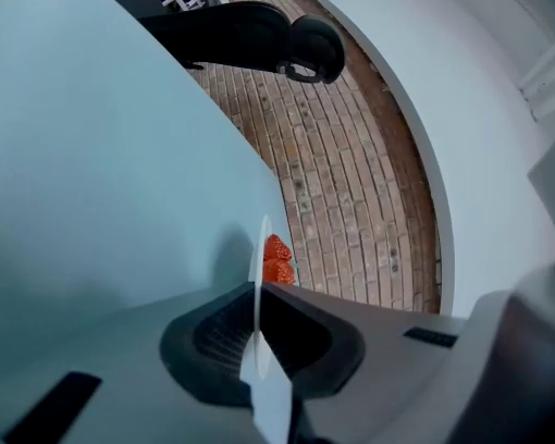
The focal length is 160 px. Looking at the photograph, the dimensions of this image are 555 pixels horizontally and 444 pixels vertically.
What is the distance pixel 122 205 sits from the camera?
0.060 metres

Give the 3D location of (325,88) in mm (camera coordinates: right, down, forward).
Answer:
(267, -669, 675)

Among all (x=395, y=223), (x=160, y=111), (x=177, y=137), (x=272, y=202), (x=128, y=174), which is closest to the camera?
(x=128, y=174)

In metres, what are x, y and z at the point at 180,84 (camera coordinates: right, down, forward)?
(-0.096, -0.140, 0.115)

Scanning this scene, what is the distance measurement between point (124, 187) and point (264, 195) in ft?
1.119

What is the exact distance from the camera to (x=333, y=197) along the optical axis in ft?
2.278

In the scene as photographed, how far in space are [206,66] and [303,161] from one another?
97.5 centimetres

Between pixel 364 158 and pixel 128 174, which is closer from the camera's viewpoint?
pixel 128 174

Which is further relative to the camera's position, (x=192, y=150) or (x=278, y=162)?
(x=278, y=162)

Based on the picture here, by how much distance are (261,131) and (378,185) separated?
0.597 m

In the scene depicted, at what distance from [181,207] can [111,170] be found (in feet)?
0.177

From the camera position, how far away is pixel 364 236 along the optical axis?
0.682 m

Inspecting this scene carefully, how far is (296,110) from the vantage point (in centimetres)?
70.1

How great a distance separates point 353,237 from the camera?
68.8 cm

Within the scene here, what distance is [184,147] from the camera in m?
0.117

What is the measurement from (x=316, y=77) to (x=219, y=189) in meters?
0.529

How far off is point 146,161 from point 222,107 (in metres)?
0.930

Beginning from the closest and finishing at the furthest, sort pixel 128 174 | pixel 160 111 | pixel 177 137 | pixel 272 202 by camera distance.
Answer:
1. pixel 128 174
2. pixel 160 111
3. pixel 177 137
4. pixel 272 202

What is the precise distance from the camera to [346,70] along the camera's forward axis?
25.65 inches

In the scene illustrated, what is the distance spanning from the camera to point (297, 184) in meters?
0.713

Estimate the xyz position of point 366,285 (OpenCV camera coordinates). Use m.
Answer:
(0.395, 0.286, 0.685)

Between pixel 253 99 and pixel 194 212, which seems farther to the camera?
pixel 253 99

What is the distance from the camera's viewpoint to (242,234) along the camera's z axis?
0.211 metres
